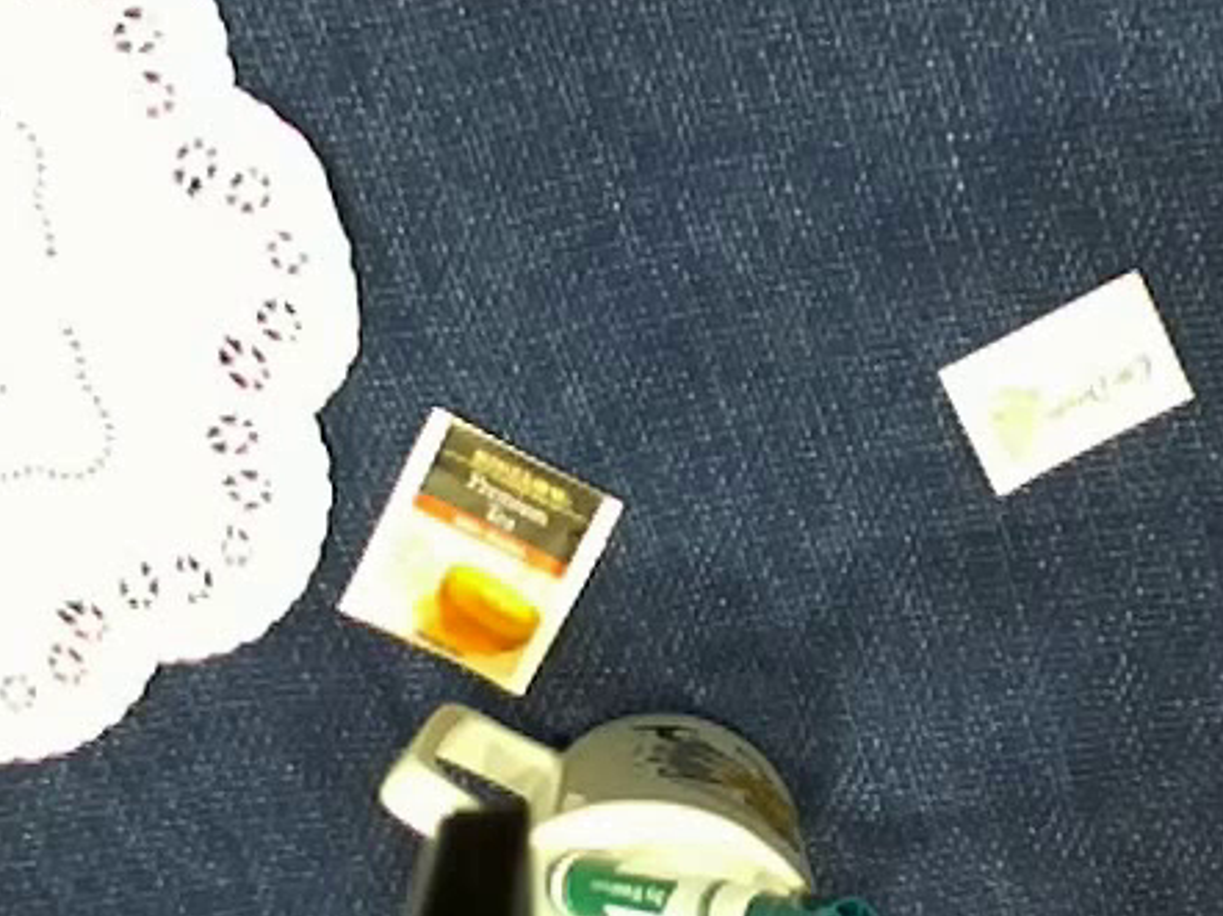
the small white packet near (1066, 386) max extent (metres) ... 0.059
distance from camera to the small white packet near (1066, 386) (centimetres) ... 54.7
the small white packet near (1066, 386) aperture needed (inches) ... 1.5
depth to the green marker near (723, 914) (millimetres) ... 507
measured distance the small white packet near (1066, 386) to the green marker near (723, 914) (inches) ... 6.7
